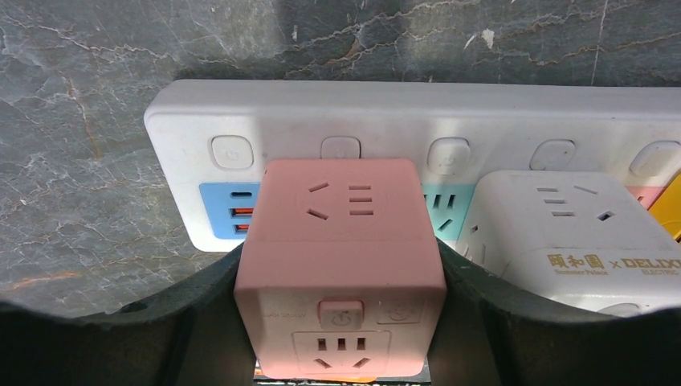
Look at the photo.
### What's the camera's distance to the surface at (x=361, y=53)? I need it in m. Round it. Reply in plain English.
The range from the camera to the surface at (x=361, y=53) is 0.14 metres.

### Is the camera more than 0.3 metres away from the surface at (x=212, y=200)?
no

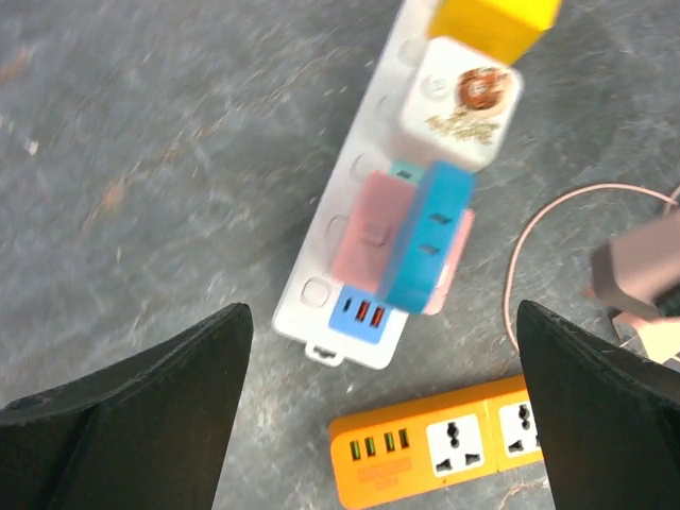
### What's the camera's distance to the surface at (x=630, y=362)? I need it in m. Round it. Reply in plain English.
The range from the camera to the surface at (x=630, y=362) is 0.09 metres.

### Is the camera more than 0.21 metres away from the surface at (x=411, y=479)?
yes

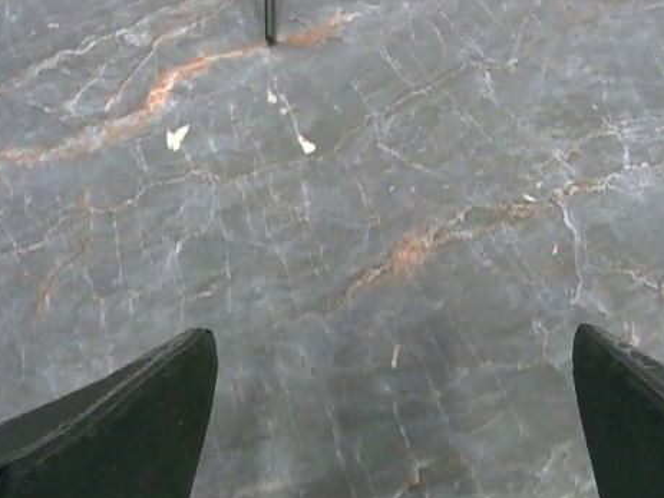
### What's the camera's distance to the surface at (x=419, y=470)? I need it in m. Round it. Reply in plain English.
The range from the camera to the surface at (x=419, y=470) is 0.19 metres.

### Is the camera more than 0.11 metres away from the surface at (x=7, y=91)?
yes

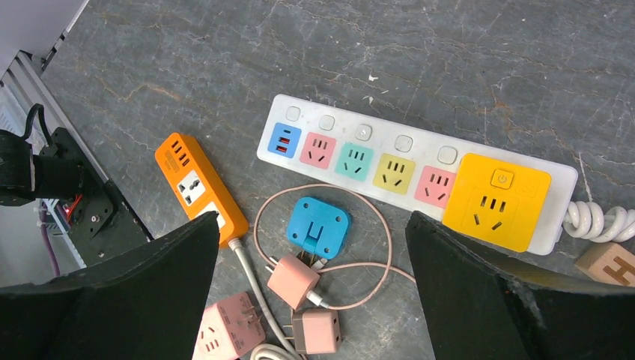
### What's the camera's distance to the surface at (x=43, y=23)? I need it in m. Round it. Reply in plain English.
The range from the camera to the surface at (x=43, y=23) is 0.59 metres.

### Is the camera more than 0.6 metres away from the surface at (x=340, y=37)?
no

